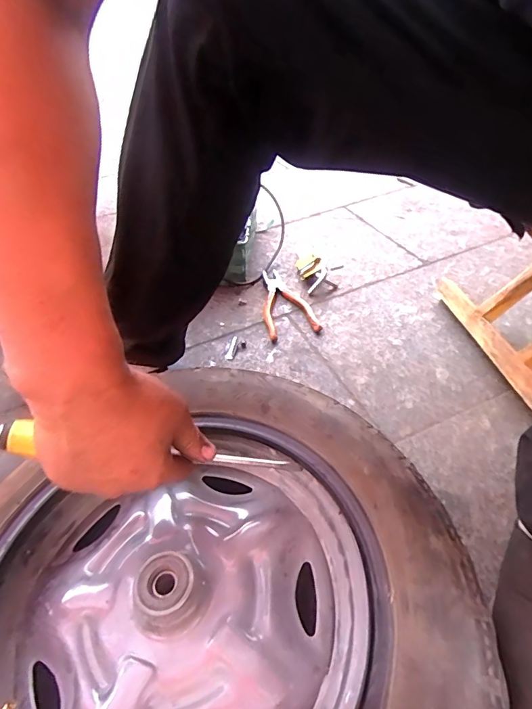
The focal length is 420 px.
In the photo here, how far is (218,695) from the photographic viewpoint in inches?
12.32

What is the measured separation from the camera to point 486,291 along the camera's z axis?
0.73 meters

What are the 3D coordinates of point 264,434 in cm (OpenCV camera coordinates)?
(-0.1, 7.9, 41.5)

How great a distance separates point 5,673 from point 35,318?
311 millimetres

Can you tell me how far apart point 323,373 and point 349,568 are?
12.12 inches

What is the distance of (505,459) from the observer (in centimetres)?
49.7

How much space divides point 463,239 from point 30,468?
33.60 inches

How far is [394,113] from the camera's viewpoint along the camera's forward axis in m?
0.37

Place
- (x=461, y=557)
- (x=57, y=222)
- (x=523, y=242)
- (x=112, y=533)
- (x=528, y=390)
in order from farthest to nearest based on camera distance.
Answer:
1. (x=523, y=242)
2. (x=528, y=390)
3. (x=112, y=533)
4. (x=461, y=557)
5. (x=57, y=222)

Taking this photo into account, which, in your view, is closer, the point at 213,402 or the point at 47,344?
the point at 47,344

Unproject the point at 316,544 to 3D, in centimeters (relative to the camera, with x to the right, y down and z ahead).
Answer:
(4.7, 17.6, 39.2)

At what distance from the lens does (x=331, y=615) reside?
353 millimetres

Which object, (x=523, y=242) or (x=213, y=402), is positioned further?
(x=523, y=242)

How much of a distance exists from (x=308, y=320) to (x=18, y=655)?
21.52 inches

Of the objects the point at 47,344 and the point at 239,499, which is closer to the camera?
the point at 47,344

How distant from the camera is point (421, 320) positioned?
0.69 m

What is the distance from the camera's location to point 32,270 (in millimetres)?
238

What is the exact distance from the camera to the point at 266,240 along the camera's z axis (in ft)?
3.09

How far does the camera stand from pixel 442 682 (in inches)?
11.27

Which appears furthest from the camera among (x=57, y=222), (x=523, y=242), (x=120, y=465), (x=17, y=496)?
(x=523, y=242)

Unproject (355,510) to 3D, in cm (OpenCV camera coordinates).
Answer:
(7.7, 13.5, 36.4)

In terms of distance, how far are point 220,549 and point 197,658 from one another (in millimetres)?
83

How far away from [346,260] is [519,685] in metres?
0.69
